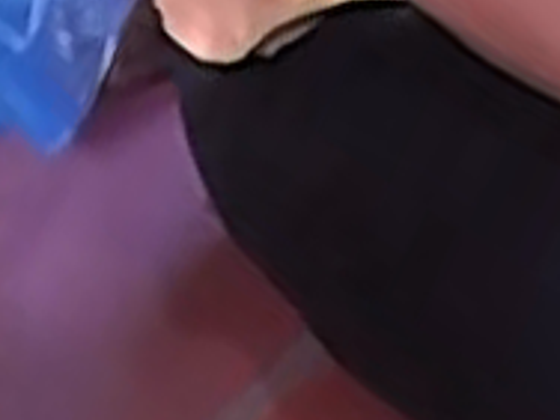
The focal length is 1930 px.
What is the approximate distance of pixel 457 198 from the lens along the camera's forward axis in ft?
2.66

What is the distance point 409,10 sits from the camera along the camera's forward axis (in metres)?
0.83

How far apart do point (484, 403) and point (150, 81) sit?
36.6 cm

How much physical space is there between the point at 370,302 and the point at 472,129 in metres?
0.11

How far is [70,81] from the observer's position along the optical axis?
98.0 centimetres

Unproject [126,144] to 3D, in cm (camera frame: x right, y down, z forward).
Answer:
(-8.7, -3.7, 108.8)

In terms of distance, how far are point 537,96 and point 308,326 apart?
0.17 m

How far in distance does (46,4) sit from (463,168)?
0.872ft

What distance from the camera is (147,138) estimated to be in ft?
3.54

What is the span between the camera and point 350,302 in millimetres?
893

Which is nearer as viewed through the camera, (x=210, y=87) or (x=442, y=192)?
(x=442, y=192)

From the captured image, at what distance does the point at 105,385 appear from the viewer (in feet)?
3.16

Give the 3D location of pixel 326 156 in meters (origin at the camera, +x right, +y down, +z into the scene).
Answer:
(0.021, -0.025, 0.884)

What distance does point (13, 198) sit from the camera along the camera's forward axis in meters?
1.09

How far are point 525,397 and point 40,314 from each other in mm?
332

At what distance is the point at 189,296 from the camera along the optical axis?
3.204 feet

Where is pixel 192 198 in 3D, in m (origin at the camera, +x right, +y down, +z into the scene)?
(-0.047, -0.006, 1.022)

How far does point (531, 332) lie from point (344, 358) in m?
0.15

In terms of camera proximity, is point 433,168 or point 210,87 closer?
point 433,168

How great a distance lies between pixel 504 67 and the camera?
0.82 metres
